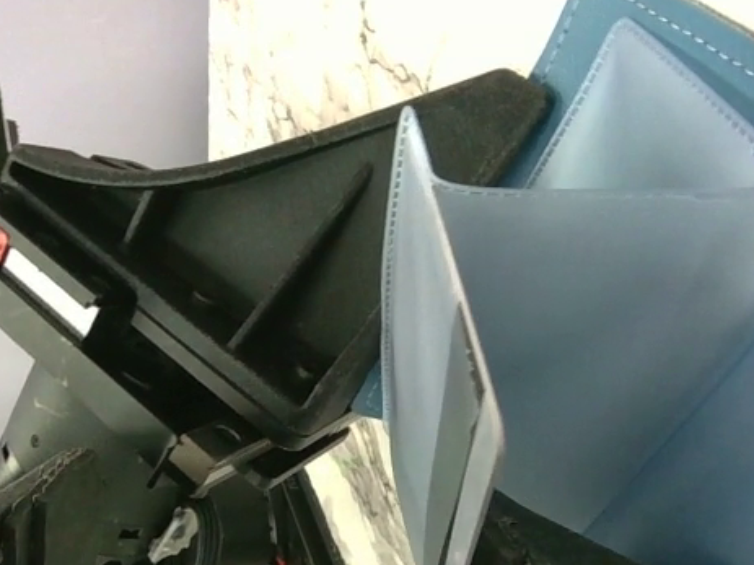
Find the left/right offset of the upright pale pocket leaf at x=433, y=386 relative to the tips of the gripper. Answer in millimeters. 26 to the right
